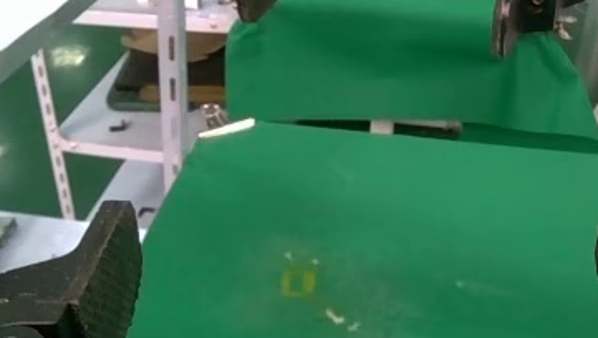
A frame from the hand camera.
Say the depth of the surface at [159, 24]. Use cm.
about 79.4 cm
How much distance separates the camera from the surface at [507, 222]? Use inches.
about 30.2 in
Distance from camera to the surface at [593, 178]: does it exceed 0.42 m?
yes
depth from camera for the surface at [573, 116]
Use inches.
about 53.1 in
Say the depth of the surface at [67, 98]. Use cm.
about 271.0 cm
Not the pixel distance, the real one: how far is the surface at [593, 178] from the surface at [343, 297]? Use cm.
about 37.4 cm
